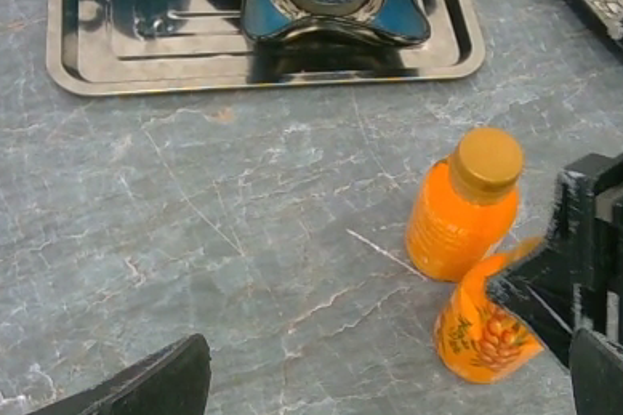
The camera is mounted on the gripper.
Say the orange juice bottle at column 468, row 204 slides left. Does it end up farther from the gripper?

No.

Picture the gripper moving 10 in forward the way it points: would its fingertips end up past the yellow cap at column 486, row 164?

Yes.

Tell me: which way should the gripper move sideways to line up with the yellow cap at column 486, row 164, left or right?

Right.

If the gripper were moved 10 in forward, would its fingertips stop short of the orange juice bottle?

No.

